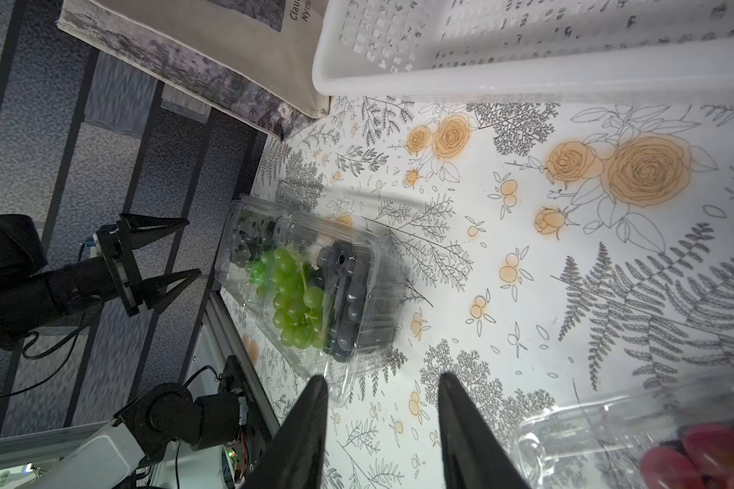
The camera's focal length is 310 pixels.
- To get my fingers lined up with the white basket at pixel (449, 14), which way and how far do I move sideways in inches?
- Right 2.8 inches.
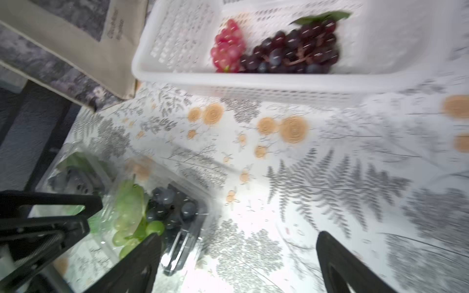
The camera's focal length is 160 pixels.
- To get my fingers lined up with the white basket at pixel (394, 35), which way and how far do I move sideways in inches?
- Right 6.6 inches.
